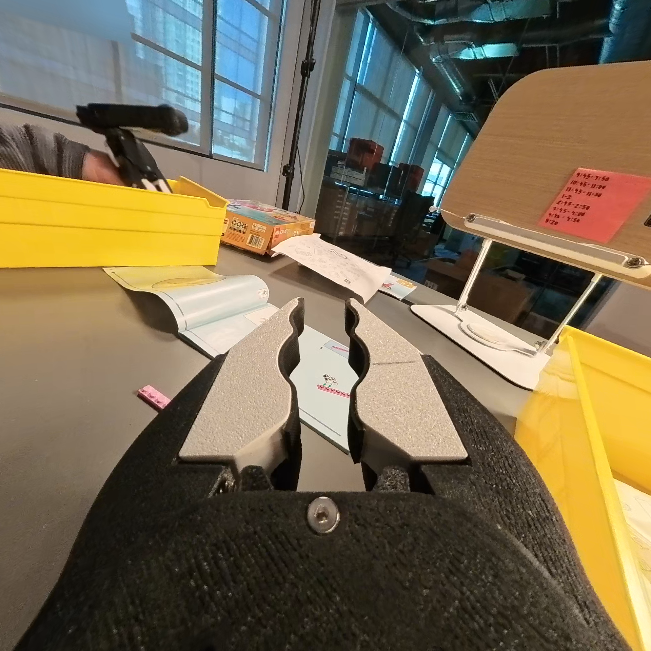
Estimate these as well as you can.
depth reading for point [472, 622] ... 4 centimeters
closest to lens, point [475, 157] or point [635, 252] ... Point [635, 252]
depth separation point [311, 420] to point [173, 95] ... 229 centimeters
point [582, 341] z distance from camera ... 24 centimeters
